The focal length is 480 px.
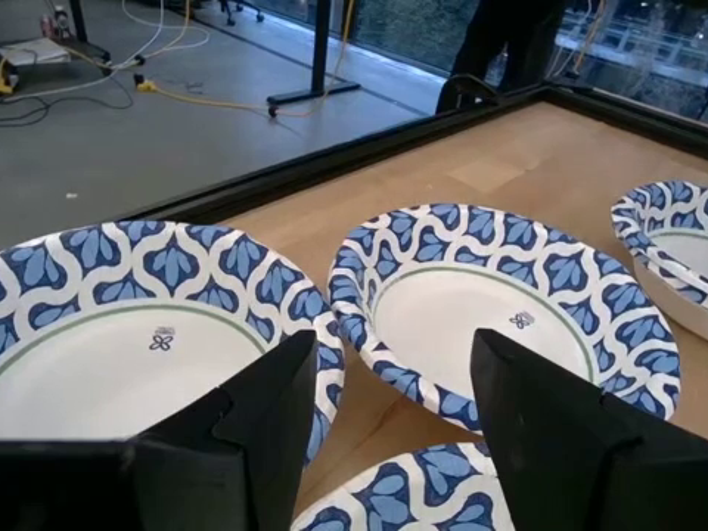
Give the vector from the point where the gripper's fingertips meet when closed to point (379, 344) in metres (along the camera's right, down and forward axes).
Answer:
(0.001, 0.015, 0.104)

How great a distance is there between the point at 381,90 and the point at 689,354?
3058 mm

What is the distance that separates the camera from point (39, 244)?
0.779 ft

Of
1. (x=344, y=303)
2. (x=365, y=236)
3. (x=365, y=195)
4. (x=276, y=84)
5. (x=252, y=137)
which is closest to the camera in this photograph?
(x=344, y=303)

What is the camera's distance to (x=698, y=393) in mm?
274

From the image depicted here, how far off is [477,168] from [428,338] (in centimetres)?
24.7

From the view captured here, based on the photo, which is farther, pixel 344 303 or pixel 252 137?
pixel 252 137

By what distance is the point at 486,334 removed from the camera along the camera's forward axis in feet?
0.338

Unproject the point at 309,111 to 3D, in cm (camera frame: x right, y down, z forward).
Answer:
(-25.7, -87.7, 272.6)

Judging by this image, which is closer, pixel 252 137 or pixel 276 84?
pixel 252 137

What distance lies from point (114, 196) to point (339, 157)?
1.718 m

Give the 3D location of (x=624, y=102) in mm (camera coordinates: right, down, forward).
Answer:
(394, -237, 691)

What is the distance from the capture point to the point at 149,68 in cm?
291.8

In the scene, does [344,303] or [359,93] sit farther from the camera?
[359,93]

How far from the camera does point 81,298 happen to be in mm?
250

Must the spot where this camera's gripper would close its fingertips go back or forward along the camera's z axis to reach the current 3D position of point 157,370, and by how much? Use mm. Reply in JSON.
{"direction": "forward", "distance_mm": 126}

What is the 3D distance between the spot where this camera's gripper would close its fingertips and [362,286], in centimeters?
15.9

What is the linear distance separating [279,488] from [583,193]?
0.464 m

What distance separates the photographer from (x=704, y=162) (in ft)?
1.916

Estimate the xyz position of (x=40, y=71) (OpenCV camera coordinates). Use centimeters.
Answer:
(-176.4, -109.1, 266.6)

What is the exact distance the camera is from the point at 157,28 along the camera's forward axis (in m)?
3.510

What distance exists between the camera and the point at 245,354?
9.89 inches

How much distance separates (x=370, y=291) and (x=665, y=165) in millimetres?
471

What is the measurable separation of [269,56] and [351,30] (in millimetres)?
684

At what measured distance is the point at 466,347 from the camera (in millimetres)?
276

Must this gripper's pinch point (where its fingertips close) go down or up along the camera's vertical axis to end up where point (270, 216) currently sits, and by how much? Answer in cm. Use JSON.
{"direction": "up", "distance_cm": 5.6}

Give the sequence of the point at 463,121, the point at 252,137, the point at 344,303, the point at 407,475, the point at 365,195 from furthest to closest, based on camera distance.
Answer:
1. the point at 252,137
2. the point at 463,121
3. the point at 365,195
4. the point at 344,303
5. the point at 407,475
